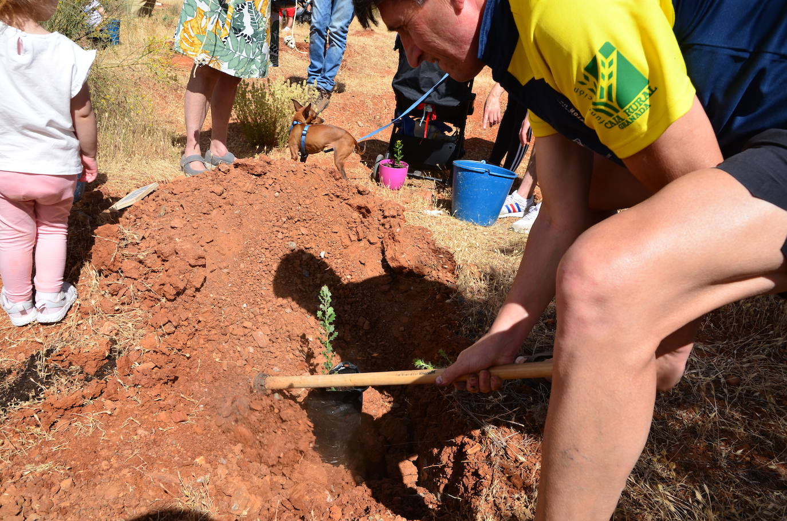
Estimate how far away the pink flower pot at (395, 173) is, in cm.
495.3
